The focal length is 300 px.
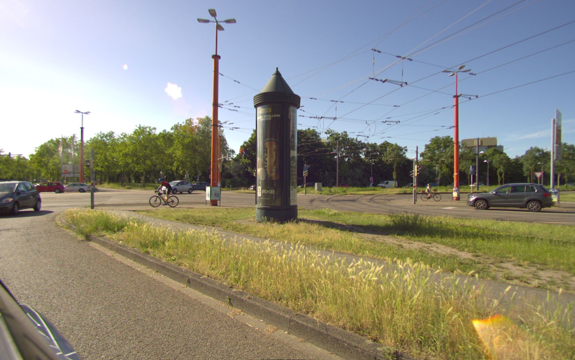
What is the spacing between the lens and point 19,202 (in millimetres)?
14674

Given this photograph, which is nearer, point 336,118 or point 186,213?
point 186,213

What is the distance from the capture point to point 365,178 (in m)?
76.6

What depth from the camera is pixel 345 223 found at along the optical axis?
10.4 metres

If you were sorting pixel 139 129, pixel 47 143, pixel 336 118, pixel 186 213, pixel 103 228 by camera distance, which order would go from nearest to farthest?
pixel 103 228, pixel 186 213, pixel 336 118, pixel 47 143, pixel 139 129

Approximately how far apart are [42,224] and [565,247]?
15.2 m

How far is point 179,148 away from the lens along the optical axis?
2783 inches

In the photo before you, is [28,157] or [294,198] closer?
[294,198]

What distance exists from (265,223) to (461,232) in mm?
5778

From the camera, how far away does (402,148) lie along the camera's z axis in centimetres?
5665

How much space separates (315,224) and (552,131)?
21000 millimetres

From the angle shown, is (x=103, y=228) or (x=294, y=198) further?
(x=294, y=198)

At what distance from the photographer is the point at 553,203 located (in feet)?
54.9

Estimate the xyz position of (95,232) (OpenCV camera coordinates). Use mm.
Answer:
(-5109, 1399, 8123)

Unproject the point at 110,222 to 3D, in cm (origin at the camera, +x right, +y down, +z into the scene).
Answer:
(-507, 123, 875)

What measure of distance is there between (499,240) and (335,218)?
19.7 ft

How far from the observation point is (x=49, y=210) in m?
17.6

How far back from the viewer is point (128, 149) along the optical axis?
65.7 metres

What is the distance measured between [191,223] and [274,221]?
2933 millimetres

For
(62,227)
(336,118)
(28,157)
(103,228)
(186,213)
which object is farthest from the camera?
(28,157)

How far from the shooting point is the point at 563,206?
65.0 feet

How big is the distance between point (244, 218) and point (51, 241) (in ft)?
19.3

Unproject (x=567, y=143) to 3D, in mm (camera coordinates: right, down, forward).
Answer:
(54751, -6679, 57607)
